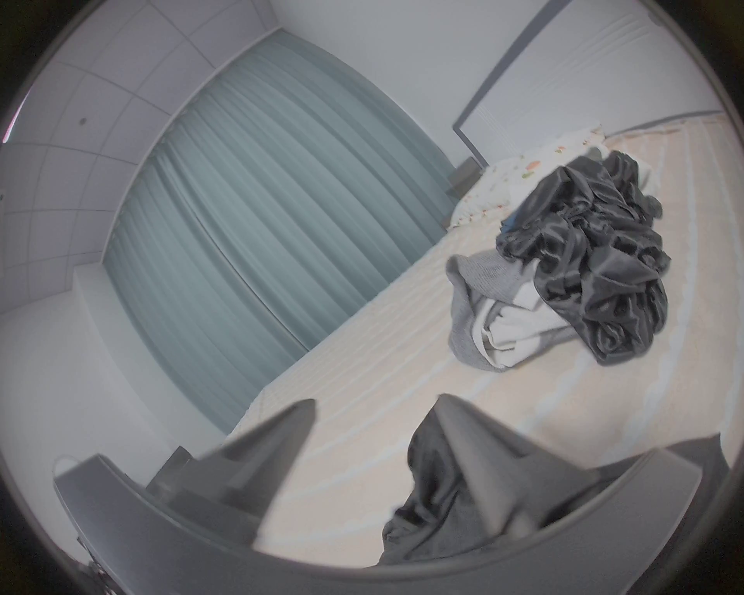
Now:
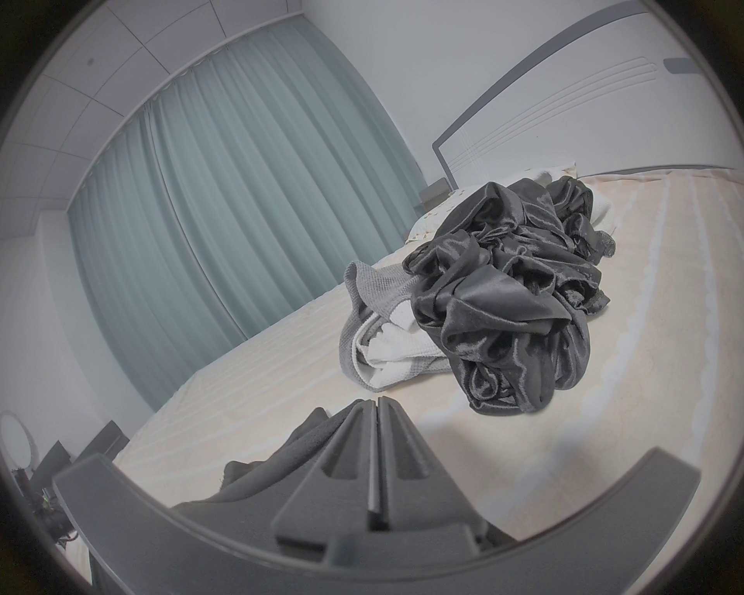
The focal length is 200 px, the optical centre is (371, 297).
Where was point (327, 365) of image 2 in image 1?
[432, 359]
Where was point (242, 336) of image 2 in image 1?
[302, 347]
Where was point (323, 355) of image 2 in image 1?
[420, 350]
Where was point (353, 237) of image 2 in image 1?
[393, 233]
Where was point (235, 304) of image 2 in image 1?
[290, 318]
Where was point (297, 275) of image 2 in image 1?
[346, 280]
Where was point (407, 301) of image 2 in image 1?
[528, 283]
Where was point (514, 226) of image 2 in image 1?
[588, 204]
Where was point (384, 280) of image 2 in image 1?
[490, 268]
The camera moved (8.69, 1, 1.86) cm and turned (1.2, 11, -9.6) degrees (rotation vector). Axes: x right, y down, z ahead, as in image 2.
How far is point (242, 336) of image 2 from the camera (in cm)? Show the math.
Same point in image 1: (302, 347)
Lens distortion: too large to triangulate
Depth ≈ 129.4 cm
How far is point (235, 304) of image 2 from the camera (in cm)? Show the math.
Same point in image 1: (290, 318)
Lens distortion: too large to triangulate
Depth ≈ 124.4 cm
